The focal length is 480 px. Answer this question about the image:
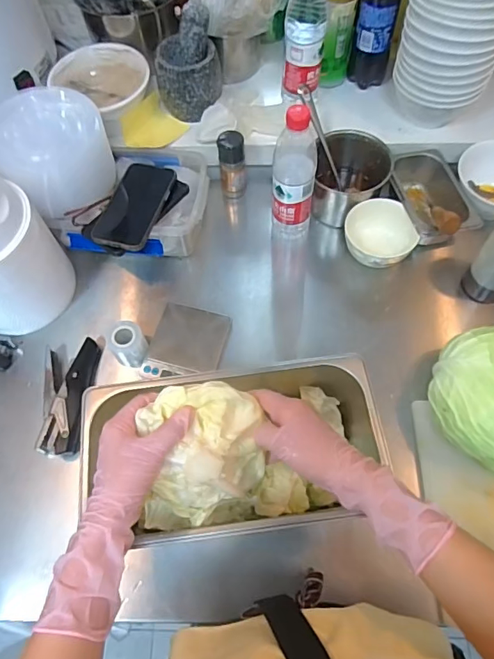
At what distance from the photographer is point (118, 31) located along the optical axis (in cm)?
86.1

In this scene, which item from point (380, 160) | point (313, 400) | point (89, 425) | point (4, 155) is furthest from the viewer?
point (380, 160)

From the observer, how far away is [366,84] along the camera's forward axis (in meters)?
0.879

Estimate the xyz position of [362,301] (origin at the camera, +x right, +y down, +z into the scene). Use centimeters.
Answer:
(20.6, -5.0, 84.9)

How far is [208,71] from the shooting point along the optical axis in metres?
0.785

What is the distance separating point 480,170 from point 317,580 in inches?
28.69

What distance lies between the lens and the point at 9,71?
780mm

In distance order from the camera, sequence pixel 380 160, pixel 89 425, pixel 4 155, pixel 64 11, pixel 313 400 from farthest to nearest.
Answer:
pixel 64 11, pixel 380 160, pixel 4 155, pixel 313 400, pixel 89 425

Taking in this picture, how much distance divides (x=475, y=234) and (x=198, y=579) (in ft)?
2.156

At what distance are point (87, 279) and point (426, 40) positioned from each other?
647 millimetres

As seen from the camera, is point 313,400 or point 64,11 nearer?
point 313,400

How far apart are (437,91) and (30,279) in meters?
0.687

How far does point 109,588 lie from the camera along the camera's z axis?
0.381 metres

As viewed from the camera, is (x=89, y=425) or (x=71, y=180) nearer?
(x=89, y=425)

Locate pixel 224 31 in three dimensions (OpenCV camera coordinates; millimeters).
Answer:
(-37, -497, 794)

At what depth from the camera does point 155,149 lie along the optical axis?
32.87 inches

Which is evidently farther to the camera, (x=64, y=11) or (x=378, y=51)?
(x=64, y=11)

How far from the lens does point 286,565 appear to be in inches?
24.00

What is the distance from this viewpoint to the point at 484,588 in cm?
35.5

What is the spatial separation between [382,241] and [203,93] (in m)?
0.389

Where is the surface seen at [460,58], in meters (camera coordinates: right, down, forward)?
(0.320, -0.406, 0.715)

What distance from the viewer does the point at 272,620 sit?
43.0 centimetres

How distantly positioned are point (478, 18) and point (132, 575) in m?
0.882
